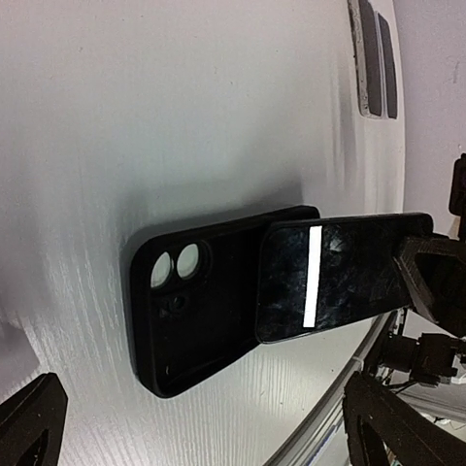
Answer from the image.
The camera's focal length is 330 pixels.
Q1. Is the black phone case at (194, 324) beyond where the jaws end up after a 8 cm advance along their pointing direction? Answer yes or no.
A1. no

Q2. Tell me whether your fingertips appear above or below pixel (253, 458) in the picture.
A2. above

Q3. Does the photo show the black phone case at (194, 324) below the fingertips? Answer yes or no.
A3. no

